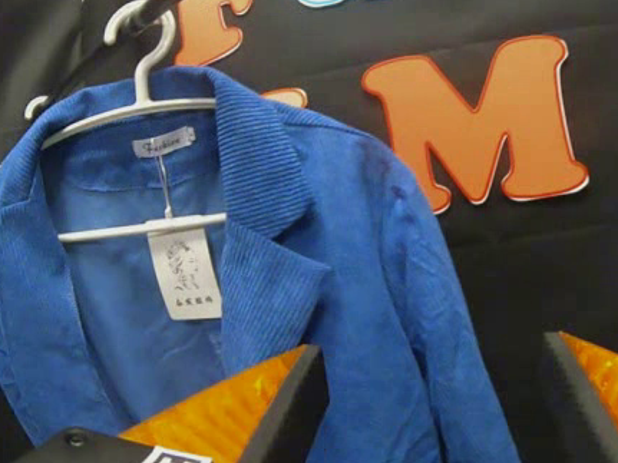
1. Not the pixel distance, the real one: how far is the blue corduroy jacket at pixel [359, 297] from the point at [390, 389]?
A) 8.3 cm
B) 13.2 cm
A) 8.3 cm
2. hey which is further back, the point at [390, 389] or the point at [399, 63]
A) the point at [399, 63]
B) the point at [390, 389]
A) the point at [399, 63]
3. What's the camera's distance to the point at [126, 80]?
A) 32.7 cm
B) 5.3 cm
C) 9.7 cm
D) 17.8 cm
A) 32.7 cm
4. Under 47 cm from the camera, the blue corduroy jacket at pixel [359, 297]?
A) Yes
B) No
A) Yes
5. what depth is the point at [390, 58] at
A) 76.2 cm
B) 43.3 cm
A) 76.2 cm
